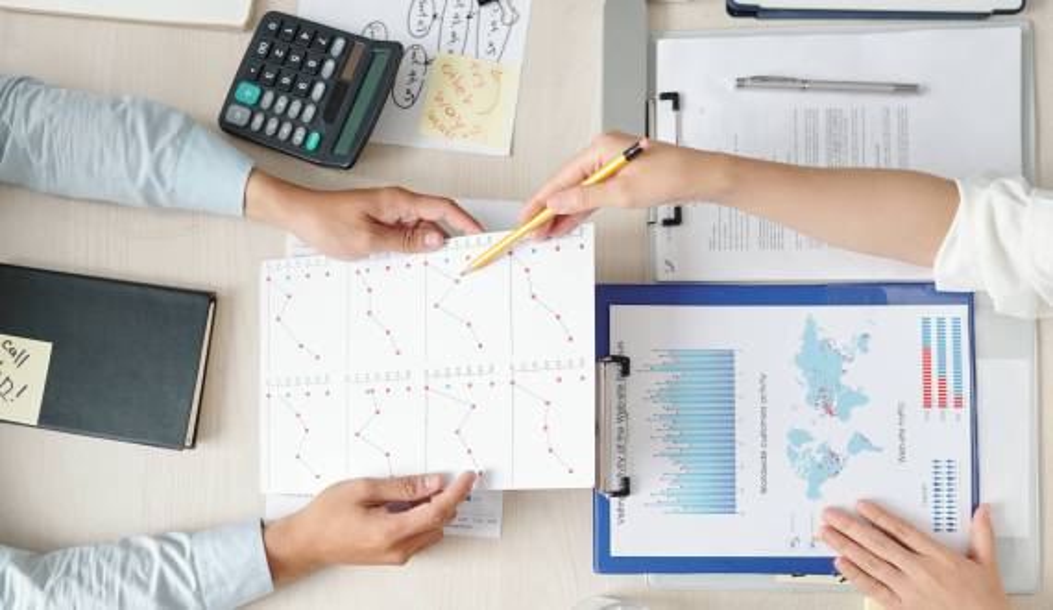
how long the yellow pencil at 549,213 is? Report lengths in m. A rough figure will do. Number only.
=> 0.17
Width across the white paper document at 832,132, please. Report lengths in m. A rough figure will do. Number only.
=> 0.21
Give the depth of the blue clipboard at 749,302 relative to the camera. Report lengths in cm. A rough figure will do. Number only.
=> 136
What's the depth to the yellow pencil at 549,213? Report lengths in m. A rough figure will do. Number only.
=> 1.29
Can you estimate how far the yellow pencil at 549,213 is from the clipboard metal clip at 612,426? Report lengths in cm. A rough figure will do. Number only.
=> 19
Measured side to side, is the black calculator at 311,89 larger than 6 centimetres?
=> yep
